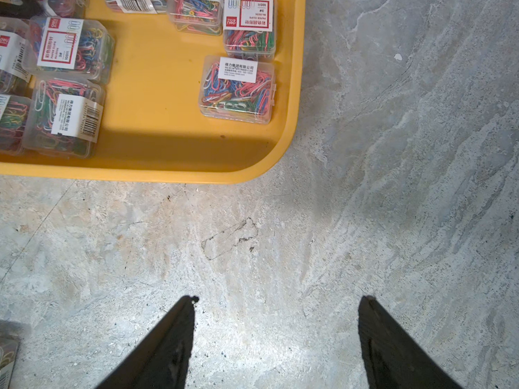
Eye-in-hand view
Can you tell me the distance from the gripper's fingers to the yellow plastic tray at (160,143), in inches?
From the end effector fingertips to the yellow plastic tray at (160,143) it is 8.0 inches.
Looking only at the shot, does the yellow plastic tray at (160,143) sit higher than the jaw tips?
Yes.
